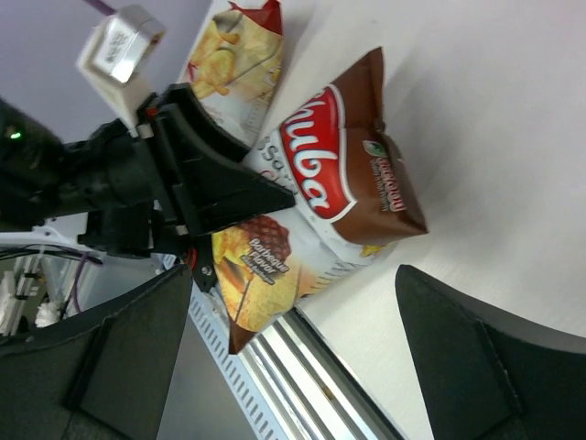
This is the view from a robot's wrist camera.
| farther one between the spot at pixel x=328, y=252 and the spot at pixel x=84, y=243 | The spot at pixel x=84, y=243 |
| depth reading for the spot at pixel x=297, y=320 | 0.39 metres |
| the spot at pixel x=539, y=134 distance from viewpoint | 0.26 metres |
| d(the spot at pixel x=328, y=252, the spot at pixel x=539, y=134) | 0.18 metres |
| closer one (the spot at pixel x=126, y=238, the spot at pixel x=477, y=211) | The spot at pixel x=477, y=211 |
| Euclidean distance the spot at pixel x=84, y=243 to the spot at pixel x=408, y=239 | 0.37 metres |
| real distance the spot at pixel x=297, y=320 to the spot at pixel x=477, y=211 | 0.21 metres |
